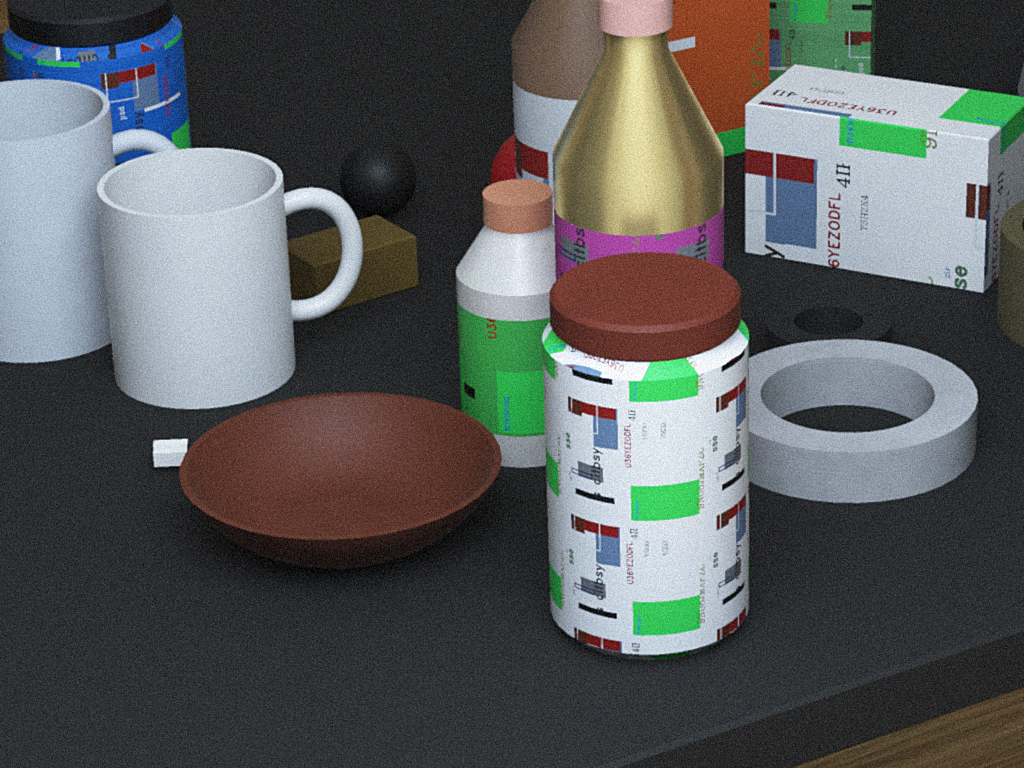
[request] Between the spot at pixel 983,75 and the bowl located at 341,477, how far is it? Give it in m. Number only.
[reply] 0.60
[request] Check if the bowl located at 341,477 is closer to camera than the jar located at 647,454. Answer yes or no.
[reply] no
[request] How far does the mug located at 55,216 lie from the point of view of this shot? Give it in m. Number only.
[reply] 1.47
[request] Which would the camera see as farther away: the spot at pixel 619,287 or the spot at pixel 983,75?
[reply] spot at pixel 983,75
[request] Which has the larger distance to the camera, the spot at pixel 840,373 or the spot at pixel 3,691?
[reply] spot at pixel 840,373
